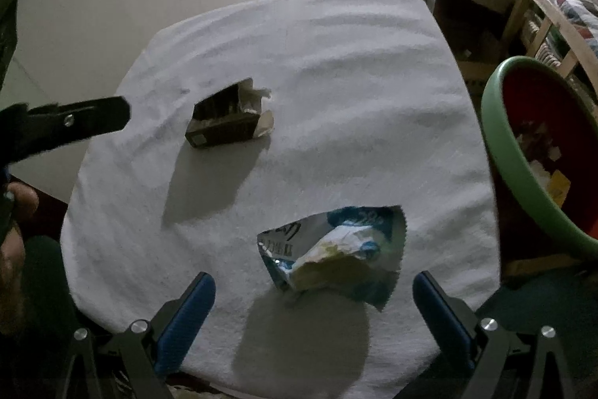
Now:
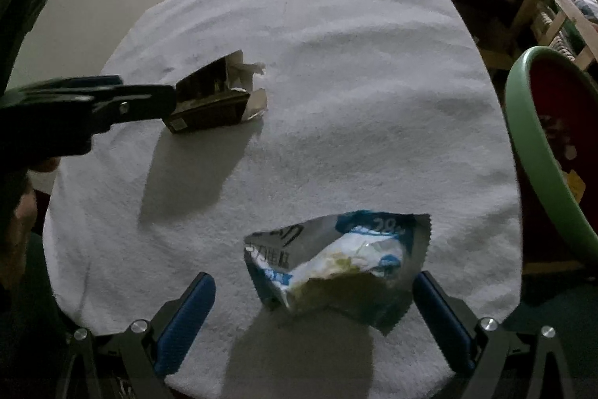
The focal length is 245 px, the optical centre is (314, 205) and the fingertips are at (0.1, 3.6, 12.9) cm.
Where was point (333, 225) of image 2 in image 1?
[326, 220]
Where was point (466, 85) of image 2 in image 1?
[444, 100]
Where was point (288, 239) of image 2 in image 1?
[291, 234]
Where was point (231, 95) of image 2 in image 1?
[244, 116]
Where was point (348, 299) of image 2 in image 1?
[341, 279]
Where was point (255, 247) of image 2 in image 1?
[265, 242]
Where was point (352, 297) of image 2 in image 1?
[344, 278]
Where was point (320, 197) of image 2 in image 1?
[318, 198]
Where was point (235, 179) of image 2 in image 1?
[248, 185]
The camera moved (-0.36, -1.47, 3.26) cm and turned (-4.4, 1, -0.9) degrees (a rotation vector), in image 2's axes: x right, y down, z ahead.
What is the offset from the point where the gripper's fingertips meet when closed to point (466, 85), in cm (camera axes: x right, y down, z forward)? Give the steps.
Same point in image 1: (444, 100)
Lens distortion: too large to triangulate
Depth ≈ 16.0 cm
Right of the camera ≈ 12.9 cm
Down from the camera ≈ -10.2 cm
Offset = (right, down, depth) - fingertips = (12.9, -10.2, 16.0) - (0.1, 3.6, 12.9) = (12.8, -13.8, 3.1) cm
Between the fingers? no
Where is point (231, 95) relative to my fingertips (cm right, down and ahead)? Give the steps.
Same point in image 1: (244, 116)
Lens distortion: too large to triangulate
Depth ≈ 15.1 cm
Right of the camera ≈ -5.7 cm
Down from the camera ≈ -7.6 cm
Offset = (right, down, depth) - fingertips = (-5.7, -7.6, 15.1) - (0.1, 3.6, 12.9) = (-5.8, -11.2, 2.2) cm
Between the fingers? no
